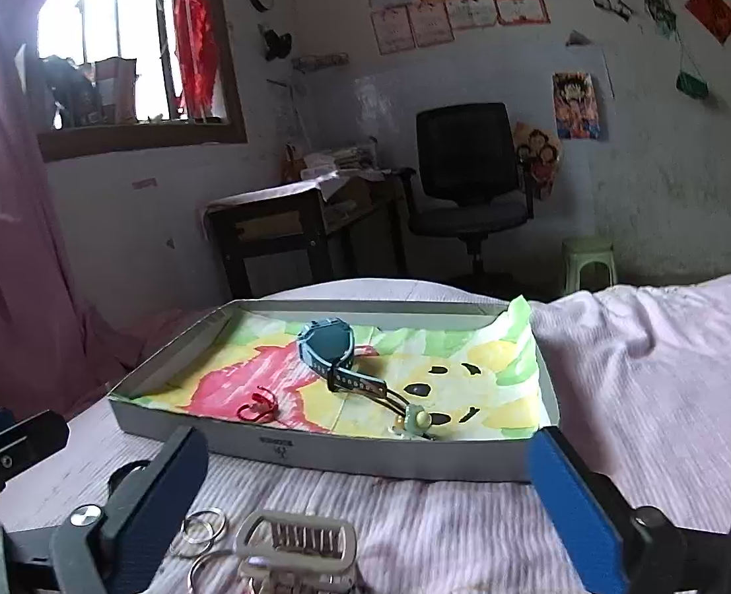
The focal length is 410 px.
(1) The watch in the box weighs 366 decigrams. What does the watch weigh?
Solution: The watch weighs 366 decigrams.
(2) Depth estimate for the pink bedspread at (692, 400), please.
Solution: Close to 25.8 cm.
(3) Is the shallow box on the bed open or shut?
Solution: Open
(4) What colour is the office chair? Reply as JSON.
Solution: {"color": "black"}
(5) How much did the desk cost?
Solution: I can't tell the desk's price from a photo.
